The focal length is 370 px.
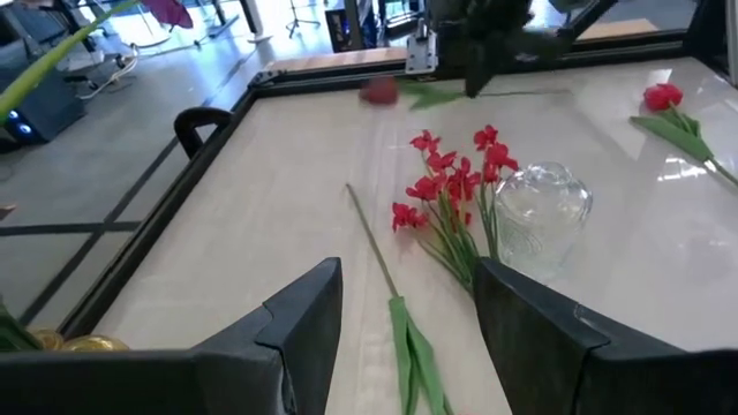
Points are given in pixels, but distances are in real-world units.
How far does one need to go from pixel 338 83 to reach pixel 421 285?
449mm

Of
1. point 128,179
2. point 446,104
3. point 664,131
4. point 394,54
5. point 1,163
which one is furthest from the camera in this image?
point 1,163

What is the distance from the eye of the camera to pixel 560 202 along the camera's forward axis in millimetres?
274

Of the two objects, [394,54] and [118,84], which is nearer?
[394,54]

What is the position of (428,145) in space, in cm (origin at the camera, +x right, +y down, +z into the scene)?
(5.6, -6.6, 37.7)

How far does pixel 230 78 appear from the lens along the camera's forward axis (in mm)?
3015

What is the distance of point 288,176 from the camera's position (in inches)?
19.53

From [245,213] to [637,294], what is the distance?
40.5 centimetres

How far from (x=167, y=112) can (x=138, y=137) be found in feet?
1.098

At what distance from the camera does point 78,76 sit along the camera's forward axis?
317.6cm

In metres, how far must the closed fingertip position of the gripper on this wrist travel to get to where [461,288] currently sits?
0.238

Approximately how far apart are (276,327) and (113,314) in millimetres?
396

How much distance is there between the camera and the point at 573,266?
1.084 feet

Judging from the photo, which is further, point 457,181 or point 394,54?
point 394,54

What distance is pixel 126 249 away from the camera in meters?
0.416

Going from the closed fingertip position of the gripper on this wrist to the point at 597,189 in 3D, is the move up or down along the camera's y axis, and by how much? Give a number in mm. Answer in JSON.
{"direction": "up", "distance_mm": 42}

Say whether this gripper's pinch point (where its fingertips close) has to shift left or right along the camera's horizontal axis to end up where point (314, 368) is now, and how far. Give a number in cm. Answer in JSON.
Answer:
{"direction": "left", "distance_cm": 2.2}

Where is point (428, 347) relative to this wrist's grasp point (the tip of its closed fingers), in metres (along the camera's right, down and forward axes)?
(0.032, 0.086, 0.176)

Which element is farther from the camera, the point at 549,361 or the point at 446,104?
the point at 446,104

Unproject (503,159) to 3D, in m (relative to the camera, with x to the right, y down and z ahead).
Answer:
(0.120, -0.047, 0.343)

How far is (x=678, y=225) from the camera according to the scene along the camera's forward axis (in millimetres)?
347

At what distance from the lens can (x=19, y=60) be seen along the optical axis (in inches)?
96.98

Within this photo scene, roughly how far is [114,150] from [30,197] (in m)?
0.511

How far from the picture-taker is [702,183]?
380mm

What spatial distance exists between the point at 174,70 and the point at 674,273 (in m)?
3.870

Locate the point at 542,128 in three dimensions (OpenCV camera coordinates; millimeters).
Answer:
(224, -109, 491)

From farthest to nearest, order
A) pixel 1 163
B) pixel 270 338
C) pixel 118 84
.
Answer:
1. pixel 118 84
2. pixel 1 163
3. pixel 270 338
